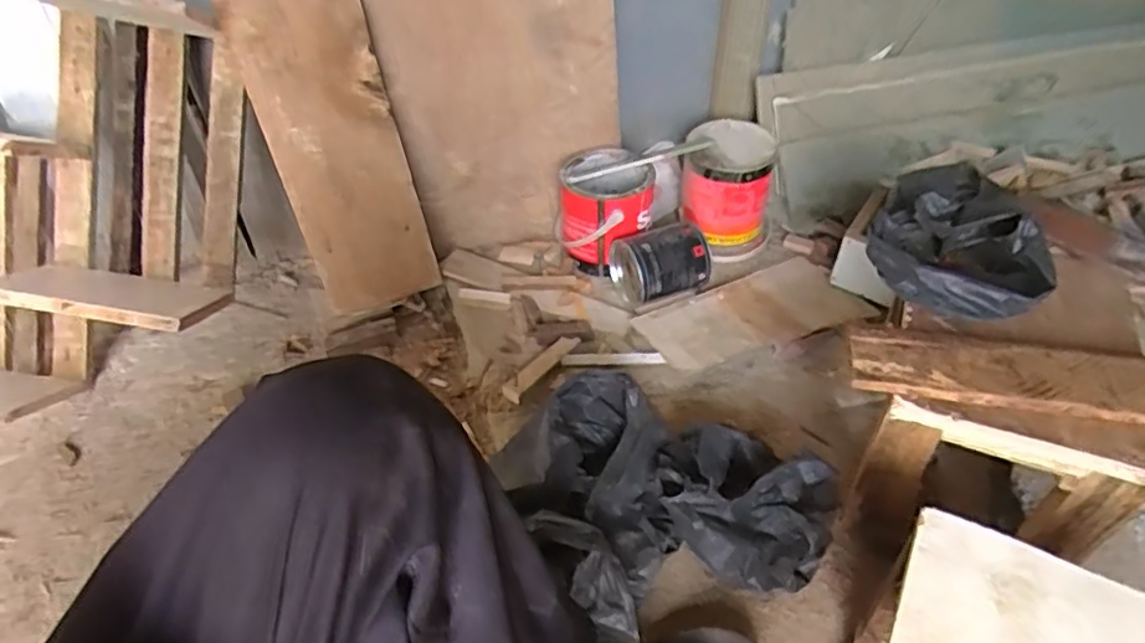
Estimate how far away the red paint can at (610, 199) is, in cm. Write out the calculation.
Endpoints: (603, 146), (603, 270)
Actual size ≈ 20.7 cm
Apparent size = 270 − 146 = 124 px
Focal length ≈ 700 px
Distance from the camera = focal length × actual size / apparent size = 700 × 20.7 / 124 = 116.9 cm
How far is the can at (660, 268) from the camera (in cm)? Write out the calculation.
Endpoints: (610, 278), (709, 249)
Actual size ≈ 16.2 cm
Apparent size = √((709 − 610)² + (278 − 249)²) = 103 px
Distance from the camera = focal length × actual size / apparent size = 700 × 16.2 / 103 = 110.1 cm
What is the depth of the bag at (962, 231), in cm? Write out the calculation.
Endpoints: (866, 251), (1050, 251)
Actual size ≈ 20.6 cm
Apparent size = 1050 − 866 = 184 px
Distance from the camera = focal length × actual size / apparent size = 700 × 20.6 / 184 = 78.4 cm
